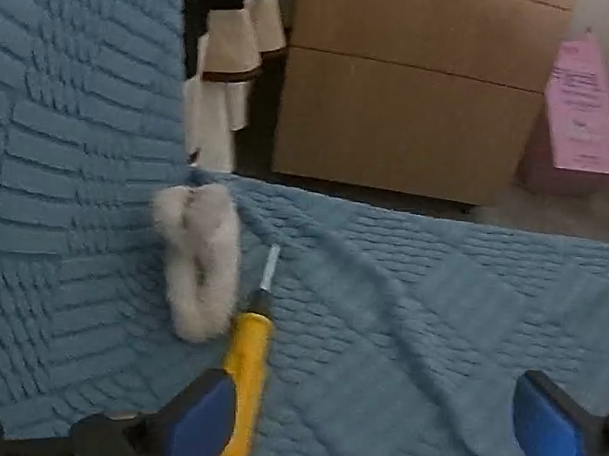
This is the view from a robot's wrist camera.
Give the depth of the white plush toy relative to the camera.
34.7 cm
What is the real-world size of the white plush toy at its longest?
8.6 cm
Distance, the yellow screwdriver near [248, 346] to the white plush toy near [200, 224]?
7.2 cm
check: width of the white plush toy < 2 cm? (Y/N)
N
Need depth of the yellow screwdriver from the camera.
33.2 cm
